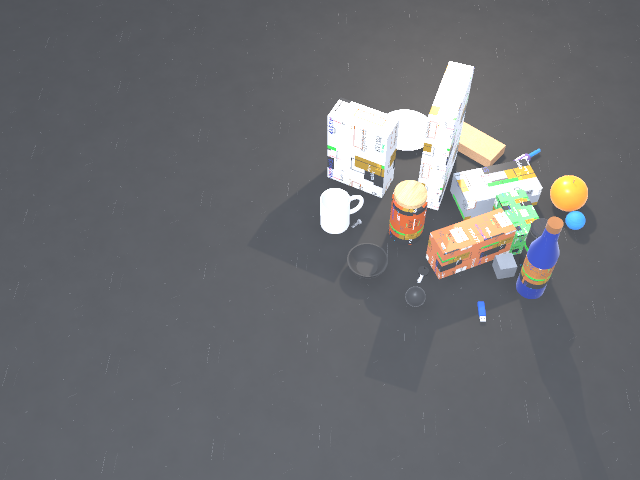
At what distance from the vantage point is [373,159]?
1728mm

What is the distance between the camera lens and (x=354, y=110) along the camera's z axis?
1.700 metres

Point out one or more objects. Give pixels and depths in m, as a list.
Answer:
- bottle (540,261): 1.546 m

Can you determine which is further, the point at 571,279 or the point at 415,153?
the point at 415,153

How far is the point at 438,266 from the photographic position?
1663 millimetres

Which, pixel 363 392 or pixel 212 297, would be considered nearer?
pixel 363 392

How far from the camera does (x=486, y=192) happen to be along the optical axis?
1.746 metres

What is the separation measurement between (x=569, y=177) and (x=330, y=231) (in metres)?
0.554

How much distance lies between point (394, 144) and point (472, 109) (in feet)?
1.181

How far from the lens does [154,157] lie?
1898mm

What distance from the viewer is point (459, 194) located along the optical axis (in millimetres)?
1771

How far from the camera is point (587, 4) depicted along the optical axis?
2.230 m

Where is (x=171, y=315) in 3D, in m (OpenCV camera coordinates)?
(-0.313, 0.159, 1.639)

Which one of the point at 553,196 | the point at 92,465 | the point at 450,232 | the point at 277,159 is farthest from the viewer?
the point at 277,159

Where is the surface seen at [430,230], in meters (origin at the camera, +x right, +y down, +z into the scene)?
(0.251, -0.022, 1.764)

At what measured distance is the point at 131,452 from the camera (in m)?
1.465

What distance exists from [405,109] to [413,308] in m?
0.569

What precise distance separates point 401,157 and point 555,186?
0.369m
